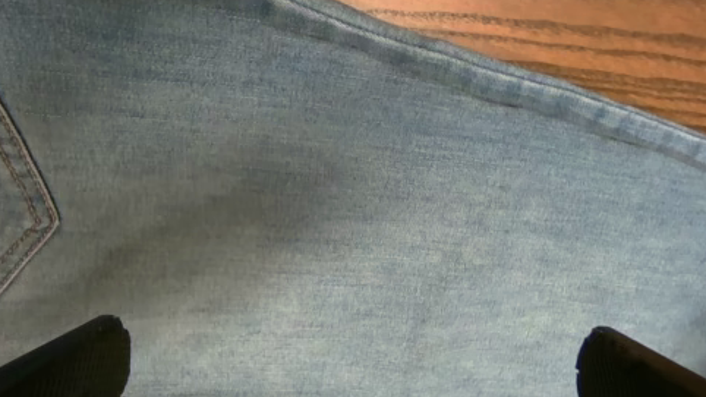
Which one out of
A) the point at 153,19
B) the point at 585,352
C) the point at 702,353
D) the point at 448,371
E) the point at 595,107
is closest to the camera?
the point at 585,352

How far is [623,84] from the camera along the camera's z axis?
220 mm

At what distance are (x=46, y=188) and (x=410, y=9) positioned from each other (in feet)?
0.525

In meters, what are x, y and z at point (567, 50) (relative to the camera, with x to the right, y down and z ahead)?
(0.096, -0.066, 0.208)

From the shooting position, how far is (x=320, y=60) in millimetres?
188

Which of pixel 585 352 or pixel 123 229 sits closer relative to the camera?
pixel 585 352

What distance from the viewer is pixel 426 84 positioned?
20.1cm

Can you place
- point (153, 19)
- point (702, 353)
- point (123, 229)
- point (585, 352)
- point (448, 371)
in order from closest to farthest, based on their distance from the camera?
1. point (585, 352)
2. point (153, 19)
3. point (123, 229)
4. point (448, 371)
5. point (702, 353)

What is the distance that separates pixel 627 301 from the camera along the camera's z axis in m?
0.269

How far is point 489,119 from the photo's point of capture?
0.696ft

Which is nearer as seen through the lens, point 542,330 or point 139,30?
point 139,30

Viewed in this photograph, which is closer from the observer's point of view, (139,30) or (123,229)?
(139,30)

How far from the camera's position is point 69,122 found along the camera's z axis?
0.178m

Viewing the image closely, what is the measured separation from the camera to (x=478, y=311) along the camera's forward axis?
0.250 meters

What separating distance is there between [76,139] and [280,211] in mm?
84

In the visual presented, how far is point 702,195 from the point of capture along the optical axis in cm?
25.3

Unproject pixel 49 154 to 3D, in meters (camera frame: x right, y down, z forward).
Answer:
(-0.116, -0.017, 0.181)

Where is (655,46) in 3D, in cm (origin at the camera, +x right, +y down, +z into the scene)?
(14.1, -7.1, 21.6)

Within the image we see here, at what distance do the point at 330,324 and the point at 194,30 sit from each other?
0.145 metres

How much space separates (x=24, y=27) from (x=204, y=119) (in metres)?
0.068

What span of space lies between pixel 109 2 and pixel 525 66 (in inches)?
6.64

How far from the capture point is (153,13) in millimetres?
171

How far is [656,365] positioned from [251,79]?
6.27 inches
